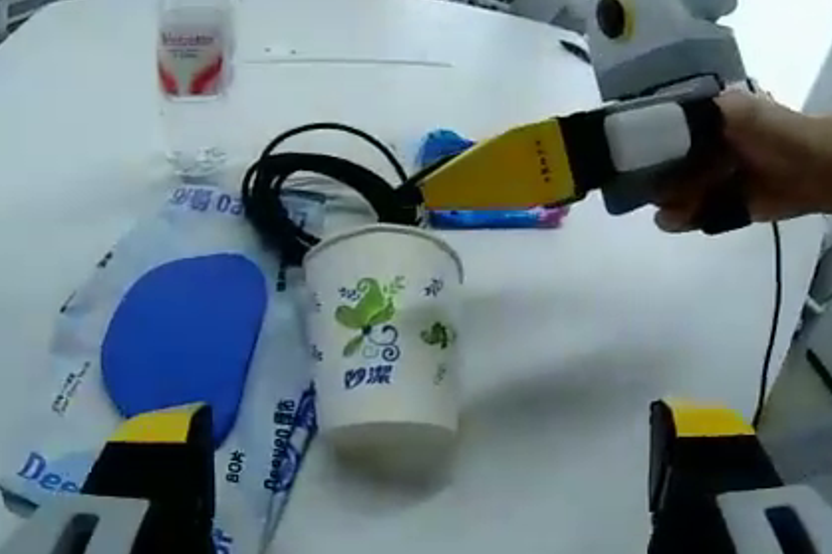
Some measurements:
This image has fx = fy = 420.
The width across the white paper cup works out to 2.2 in.
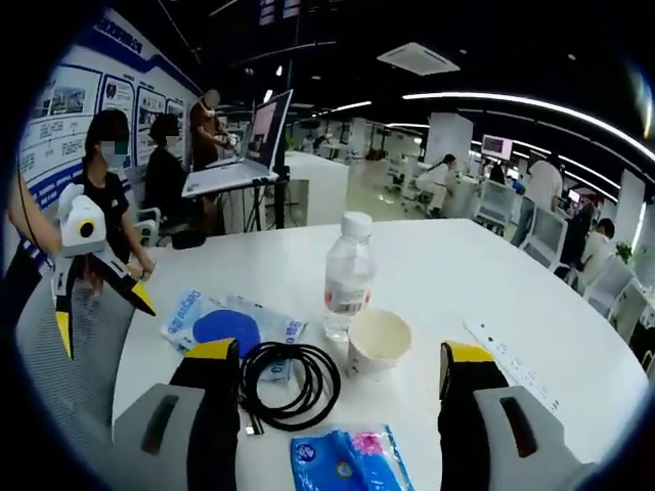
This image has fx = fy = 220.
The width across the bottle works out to 2.1 in.
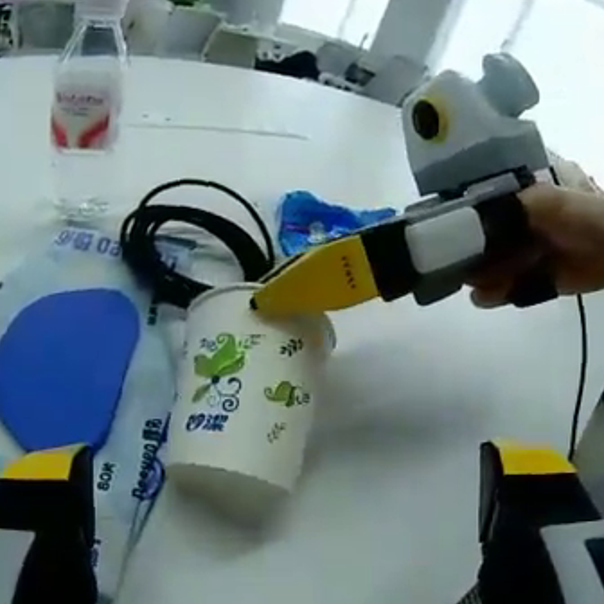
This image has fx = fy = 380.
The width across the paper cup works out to 2.3 in.
